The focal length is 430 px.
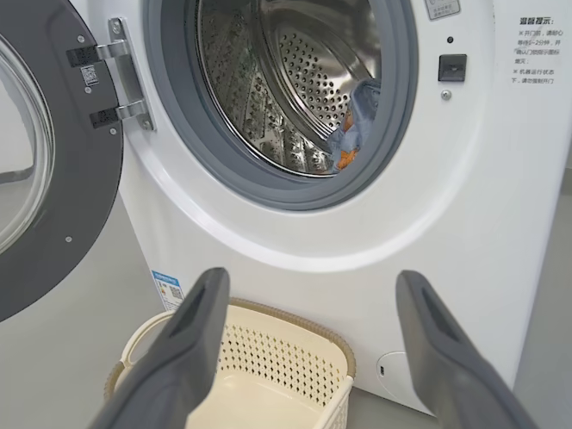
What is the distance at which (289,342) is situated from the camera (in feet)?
1.903

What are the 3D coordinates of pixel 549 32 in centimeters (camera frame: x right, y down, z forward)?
(17.7, -12.2, 27.5)

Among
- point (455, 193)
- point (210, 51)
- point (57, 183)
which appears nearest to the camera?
point (455, 193)

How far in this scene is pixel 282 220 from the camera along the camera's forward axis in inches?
20.46

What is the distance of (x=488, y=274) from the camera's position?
15.31 inches

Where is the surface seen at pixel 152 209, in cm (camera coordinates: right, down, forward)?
(-19.1, -0.7, 62.0)

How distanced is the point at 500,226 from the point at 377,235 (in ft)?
0.417

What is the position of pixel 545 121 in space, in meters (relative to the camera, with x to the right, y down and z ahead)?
(0.190, -0.068, 0.302)

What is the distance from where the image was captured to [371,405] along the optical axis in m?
0.574

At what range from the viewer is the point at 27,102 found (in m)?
0.440

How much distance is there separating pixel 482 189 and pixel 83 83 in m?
0.431

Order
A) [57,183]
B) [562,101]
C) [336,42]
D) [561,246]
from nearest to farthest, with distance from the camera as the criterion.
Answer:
[562,101]
[57,183]
[336,42]
[561,246]

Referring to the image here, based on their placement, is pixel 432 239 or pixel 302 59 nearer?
pixel 432 239

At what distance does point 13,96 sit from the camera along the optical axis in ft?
1.411

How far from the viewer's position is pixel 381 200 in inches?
16.99

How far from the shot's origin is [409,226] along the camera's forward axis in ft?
1.386

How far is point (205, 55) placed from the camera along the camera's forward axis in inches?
21.86

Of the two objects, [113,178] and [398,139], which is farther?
[113,178]

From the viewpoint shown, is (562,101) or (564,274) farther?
(564,274)

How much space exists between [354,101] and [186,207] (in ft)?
0.858

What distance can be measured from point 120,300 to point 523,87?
0.810 m

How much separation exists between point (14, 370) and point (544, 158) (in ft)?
2.759

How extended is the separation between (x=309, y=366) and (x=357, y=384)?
0.071m
